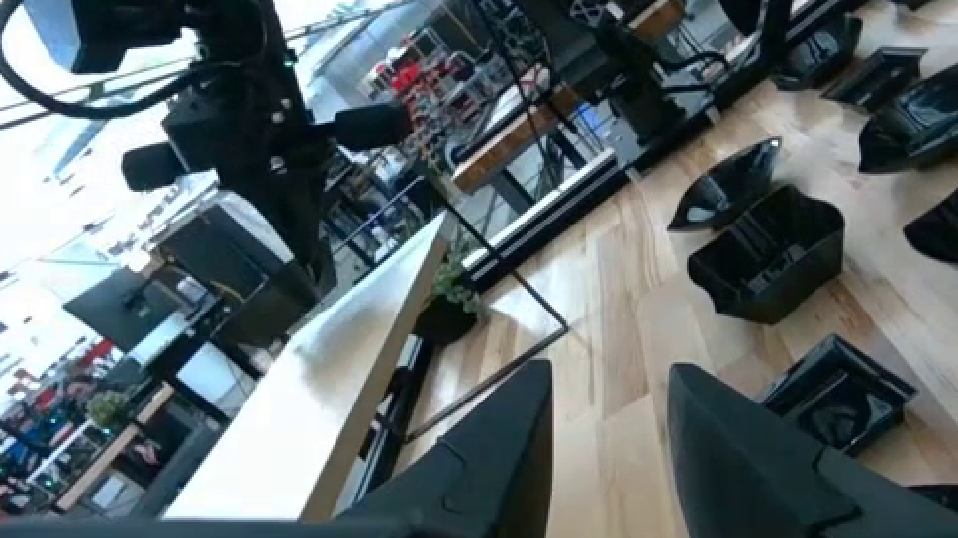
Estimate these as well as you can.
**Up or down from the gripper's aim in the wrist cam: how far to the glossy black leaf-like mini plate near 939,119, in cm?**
Up 1.5 cm

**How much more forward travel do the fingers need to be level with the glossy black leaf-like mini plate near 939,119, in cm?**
32.9 cm

